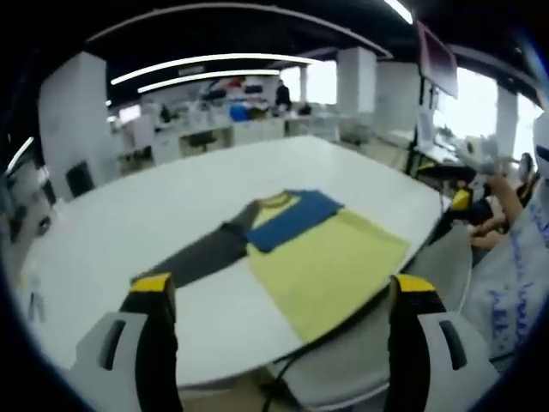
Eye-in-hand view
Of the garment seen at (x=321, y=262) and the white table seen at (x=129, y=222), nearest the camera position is the garment.
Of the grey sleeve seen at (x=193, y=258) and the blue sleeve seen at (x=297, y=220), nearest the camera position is the grey sleeve.
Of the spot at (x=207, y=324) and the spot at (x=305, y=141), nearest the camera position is the spot at (x=207, y=324).
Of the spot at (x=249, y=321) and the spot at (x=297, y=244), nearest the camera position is the spot at (x=249, y=321).
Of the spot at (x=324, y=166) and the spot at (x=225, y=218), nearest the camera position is the spot at (x=225, y=218).
